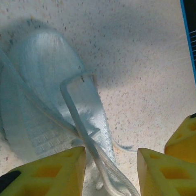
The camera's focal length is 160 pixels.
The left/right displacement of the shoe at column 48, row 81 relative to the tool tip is 48 mm left.
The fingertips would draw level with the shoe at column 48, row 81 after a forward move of 45 mm.
